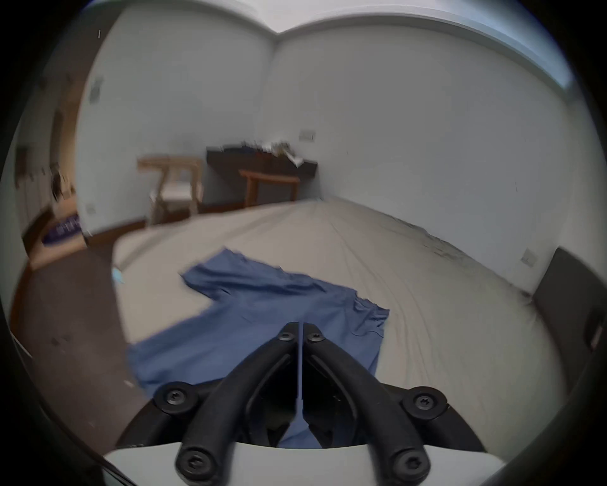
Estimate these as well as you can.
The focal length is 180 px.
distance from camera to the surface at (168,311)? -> 24.3 centimeters.
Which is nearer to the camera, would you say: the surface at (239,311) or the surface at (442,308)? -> The surface at (239,311).
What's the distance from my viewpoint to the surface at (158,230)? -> 46.2 centimeters.
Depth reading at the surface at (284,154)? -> 118.9 centimeters.
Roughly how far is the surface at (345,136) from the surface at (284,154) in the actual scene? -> 55.0 centimeters.
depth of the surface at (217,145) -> 152.3 centimeters.
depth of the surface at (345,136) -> 129.7 centimeters.
